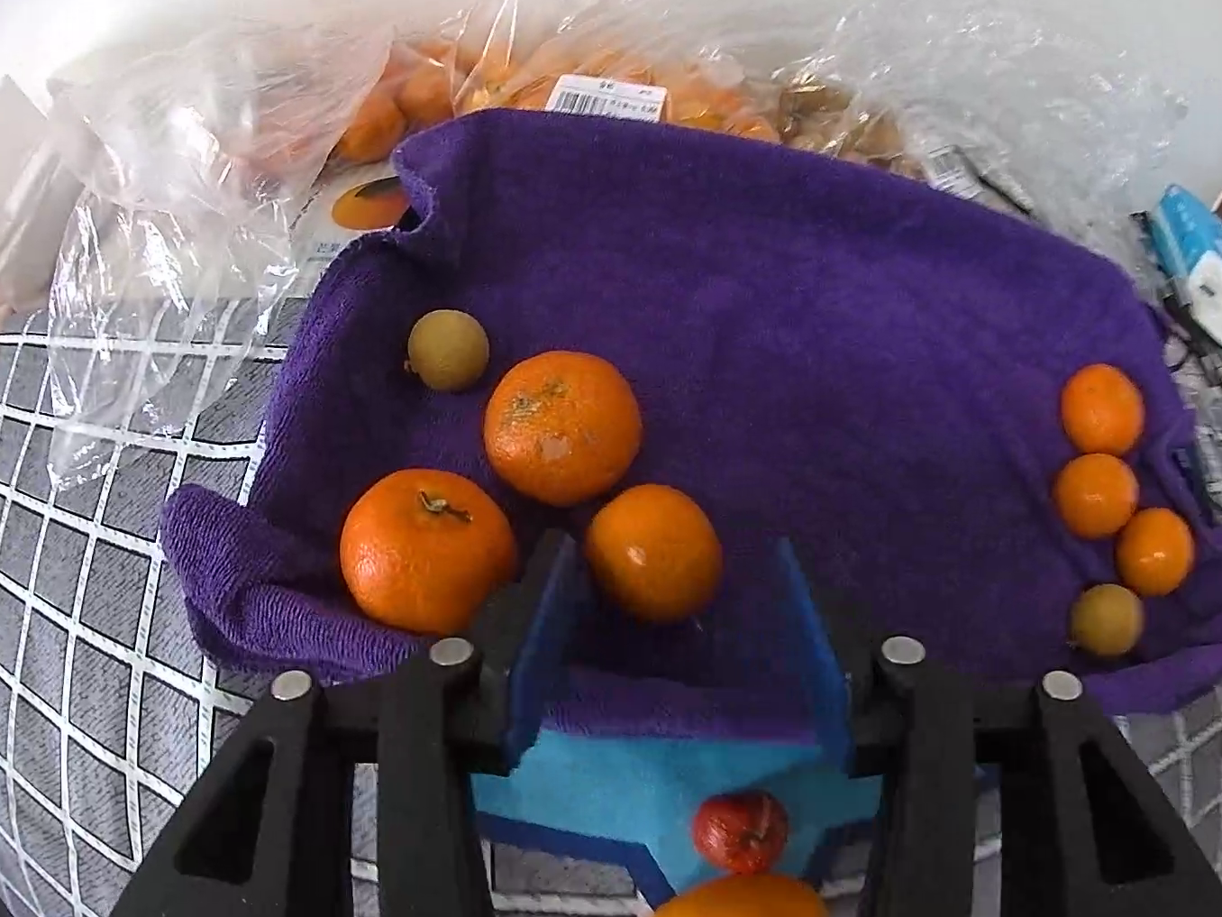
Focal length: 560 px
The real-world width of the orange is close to 2.8 centimeters.
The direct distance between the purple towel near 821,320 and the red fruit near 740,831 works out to 17.0 centimeters.
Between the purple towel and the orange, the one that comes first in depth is the orange.
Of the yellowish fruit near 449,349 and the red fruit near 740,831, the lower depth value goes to the red fruit.
